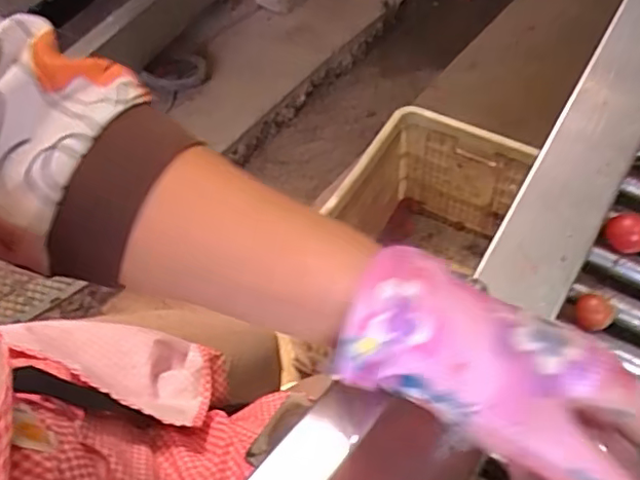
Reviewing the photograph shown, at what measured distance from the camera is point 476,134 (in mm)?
1113

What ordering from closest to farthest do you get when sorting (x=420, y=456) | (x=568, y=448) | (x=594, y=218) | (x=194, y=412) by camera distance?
1. (x=568, y=448)
2. (x=420, y=456)
3. (x=594, y=218)
4. (x=194, y=412)

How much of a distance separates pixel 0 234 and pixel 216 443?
0.970 feet

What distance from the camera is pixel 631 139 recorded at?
0.400 metres

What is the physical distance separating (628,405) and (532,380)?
0.047 metres

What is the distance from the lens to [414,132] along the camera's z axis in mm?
1180

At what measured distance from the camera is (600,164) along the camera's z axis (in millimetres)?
400

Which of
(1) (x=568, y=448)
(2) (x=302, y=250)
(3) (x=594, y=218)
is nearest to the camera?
(1) (x=568, y=448)

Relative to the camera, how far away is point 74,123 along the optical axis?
271 millimetres

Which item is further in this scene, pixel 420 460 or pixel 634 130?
pixel 634 130

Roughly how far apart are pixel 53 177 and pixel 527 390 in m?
0.213

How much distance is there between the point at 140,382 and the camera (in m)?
0.549

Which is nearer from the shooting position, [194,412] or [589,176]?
[589,176]

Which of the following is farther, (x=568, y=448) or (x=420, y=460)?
(x=420, y=460)

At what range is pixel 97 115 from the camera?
0.269m

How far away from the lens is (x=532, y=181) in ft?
1.326

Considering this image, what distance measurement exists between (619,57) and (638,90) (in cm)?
2.9

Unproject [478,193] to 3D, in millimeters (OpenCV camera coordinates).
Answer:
(324, -94, 1188)

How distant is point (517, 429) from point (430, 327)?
48 mm

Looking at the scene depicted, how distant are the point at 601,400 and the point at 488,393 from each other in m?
0.052

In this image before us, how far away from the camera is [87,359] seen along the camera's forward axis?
541 millimetres

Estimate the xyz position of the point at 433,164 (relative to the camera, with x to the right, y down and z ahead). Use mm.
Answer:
(236, -155, 1215)

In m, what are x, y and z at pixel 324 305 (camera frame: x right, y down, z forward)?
(0.002, 0.027, 0.241)
